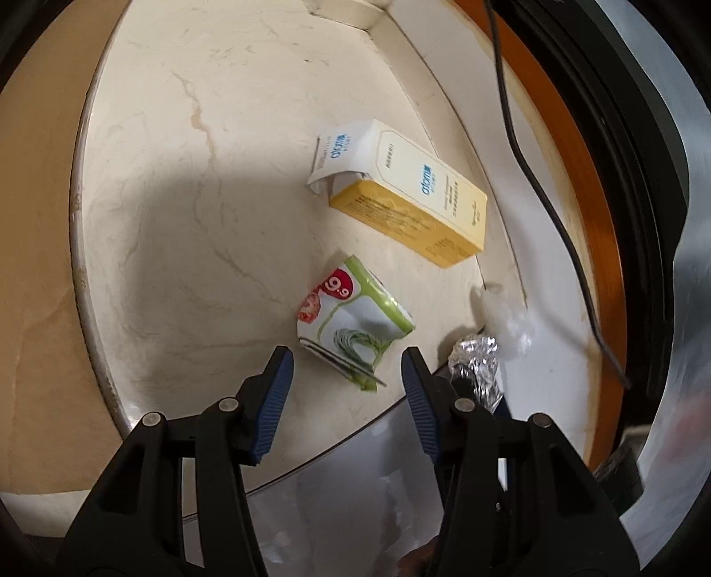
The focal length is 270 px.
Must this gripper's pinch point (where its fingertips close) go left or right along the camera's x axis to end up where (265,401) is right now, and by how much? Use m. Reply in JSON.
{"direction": "left", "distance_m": 0.026}

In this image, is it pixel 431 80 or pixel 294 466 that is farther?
pixel 431 80

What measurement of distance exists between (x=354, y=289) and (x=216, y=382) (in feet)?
0.270

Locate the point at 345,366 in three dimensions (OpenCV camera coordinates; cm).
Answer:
(-0.1, 4.5, 13.8)

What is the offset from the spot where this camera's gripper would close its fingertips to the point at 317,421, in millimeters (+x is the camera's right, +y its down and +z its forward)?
(-17, 42, 2)

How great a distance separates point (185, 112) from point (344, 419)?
19.8 cm

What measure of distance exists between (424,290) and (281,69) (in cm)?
19.4

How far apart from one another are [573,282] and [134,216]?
335 mm

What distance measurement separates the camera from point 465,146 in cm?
24.7

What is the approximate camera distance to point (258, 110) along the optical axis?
137mm

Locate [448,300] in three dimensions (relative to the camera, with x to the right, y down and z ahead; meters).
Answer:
(0.076, 0.015, 0.198)

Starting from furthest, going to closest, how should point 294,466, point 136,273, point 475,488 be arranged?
point 294,466
point 136,273
point 475,488

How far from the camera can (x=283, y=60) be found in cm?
15.2

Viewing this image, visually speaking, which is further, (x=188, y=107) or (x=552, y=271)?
(x=552, y=271)

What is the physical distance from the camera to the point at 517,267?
0.797ft

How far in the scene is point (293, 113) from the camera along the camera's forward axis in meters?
0.151

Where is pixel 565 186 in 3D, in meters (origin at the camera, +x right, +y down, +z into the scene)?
(0.199, -0.086, 0.180)

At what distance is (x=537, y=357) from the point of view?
0.789 feet

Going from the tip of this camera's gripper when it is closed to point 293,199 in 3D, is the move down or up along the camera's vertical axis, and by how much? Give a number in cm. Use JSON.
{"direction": "up", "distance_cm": 7.9}

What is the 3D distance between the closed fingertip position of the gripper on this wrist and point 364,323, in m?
0.018

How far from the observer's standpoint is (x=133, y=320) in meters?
0.092

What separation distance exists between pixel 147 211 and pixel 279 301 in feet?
0.265

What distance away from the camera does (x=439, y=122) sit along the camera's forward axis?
25.3 centimetres

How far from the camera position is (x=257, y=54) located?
0.461ft

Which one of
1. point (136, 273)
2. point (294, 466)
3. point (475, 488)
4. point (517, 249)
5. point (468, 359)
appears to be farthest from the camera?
point (517, 249)

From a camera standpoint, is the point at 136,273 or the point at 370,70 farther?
the point at 370,70

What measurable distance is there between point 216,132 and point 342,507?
9.41 inches
